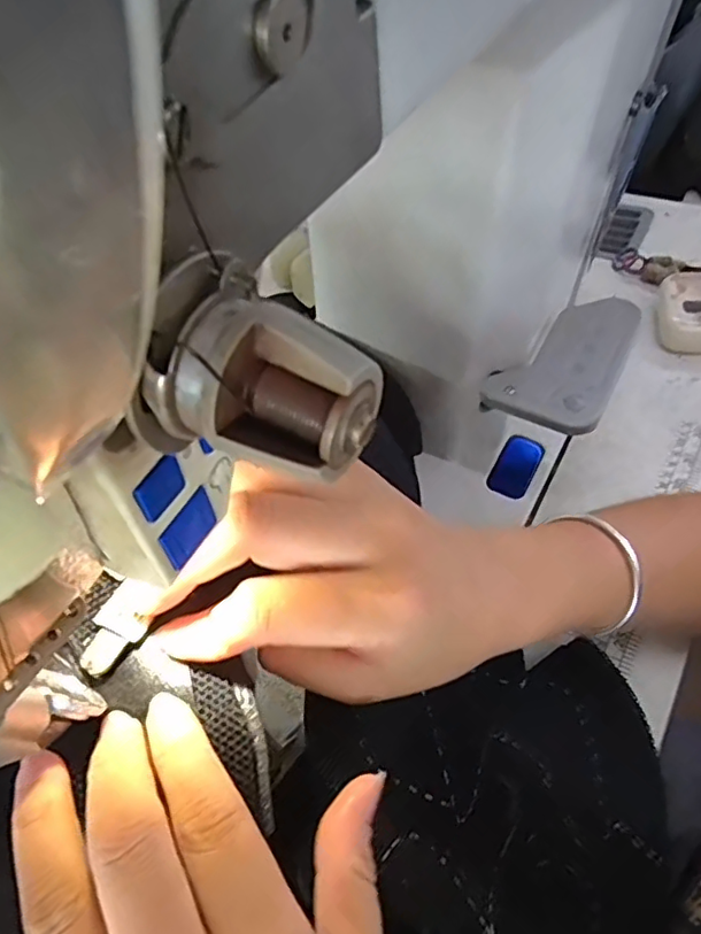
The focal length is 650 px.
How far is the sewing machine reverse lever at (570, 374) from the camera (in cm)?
39.1
